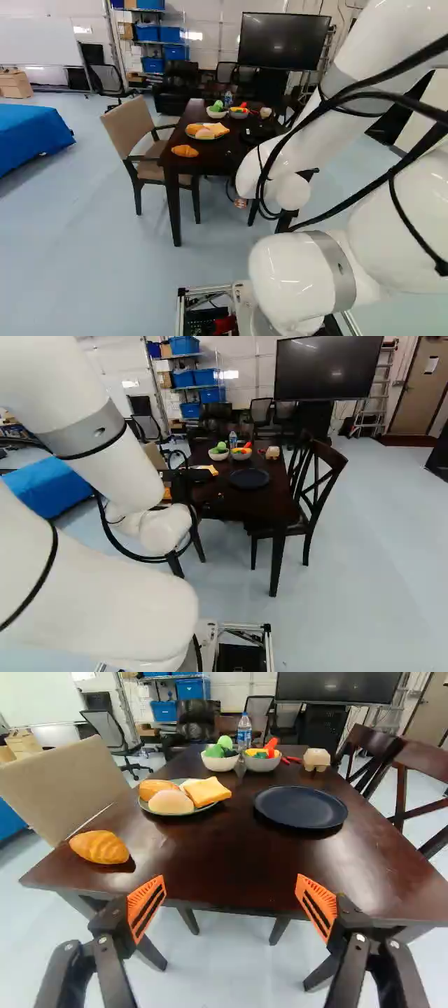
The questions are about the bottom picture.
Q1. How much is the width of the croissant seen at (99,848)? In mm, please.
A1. 68mm

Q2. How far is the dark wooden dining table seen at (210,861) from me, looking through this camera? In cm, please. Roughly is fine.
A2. 33cm

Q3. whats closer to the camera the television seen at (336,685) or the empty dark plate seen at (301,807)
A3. the empty dark plate

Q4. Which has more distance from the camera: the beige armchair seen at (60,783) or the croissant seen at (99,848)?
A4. the beige armchair

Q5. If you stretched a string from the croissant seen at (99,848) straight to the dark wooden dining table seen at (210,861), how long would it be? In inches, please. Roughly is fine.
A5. 8in

